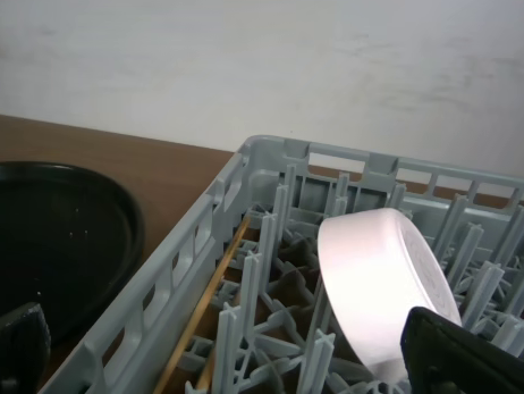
The approach depth from the fingertips to the chopsticks seen at column 202, row 308 is about 0.153 m.
Along the gripper's pointing direction, the bowl seen at column 382, row 281 lies ahead of the fingertips by 0.097 m.
Compared with the fingertips, the chopsticks seen at column 202, row 308 sits off to the side by 0.015 m to the left.
Measured sideways from the fingers, the position of the bowl seen at column 382, row 281 is 0.092 m to the right.
